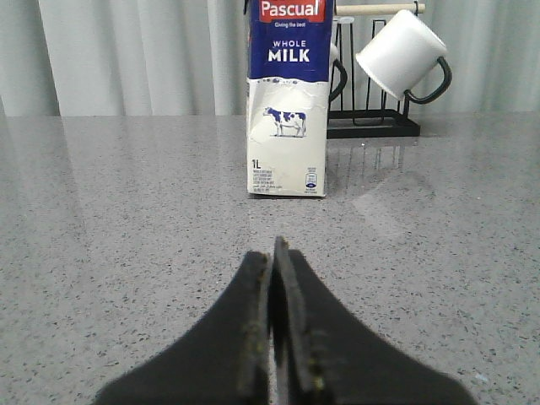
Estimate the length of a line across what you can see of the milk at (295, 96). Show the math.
Physical span ≈ 7.1 cm
Endpoints: (247, 95), (327, 98)
Span in the image = sqrt((327 - 247)^2 + (98 - 95)^2) = 80 px
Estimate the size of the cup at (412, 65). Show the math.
Physical span ≈ 11.5 cm
Endpoints: (379, 32), (441, 94)
Span in the image = sqrt((441 - 379)^2 + (94 - 32)^2) = 88 px
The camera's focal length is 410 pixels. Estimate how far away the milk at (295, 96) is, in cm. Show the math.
Distance = focal length * physical span / span in the image = 410 * 7.1 / 80 = 36.4 cm
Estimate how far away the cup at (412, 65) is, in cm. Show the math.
Distance = focal length * physical span / span in the image = 410 * 11.5 / 88 = 53.6 cm
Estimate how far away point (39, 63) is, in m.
0.764
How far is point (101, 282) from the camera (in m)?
0.281
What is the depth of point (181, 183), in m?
0.451
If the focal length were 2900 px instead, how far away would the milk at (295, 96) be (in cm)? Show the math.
Distance = focal length * physical span / span in the image = 2900 * 7.1 / 80 = 257.4 cm
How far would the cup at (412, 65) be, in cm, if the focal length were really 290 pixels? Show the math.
Distance = focal length * physical span / span in the image = 290 * 11.5 / 88 = 37.9 cm
